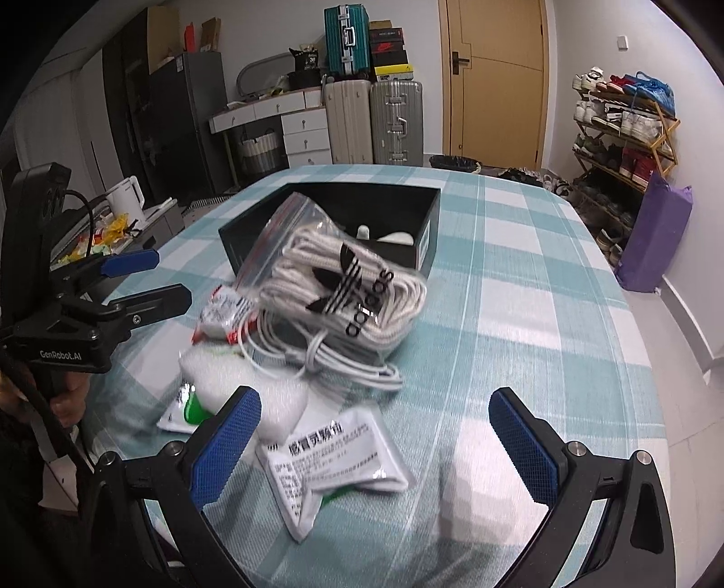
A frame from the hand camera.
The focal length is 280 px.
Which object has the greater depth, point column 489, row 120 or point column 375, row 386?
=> Point column 489, row 120 is more distant.
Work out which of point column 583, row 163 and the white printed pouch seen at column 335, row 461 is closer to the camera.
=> The white printed pouch seen at column 335, row 461 is closest.
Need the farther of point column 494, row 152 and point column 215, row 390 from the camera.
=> Point column 494, row 152 is more distant.
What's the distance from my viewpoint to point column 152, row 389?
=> The camera is 17.7 cm from point column 152, row 389.
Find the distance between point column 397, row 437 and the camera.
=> The depth is 15.5 cm.
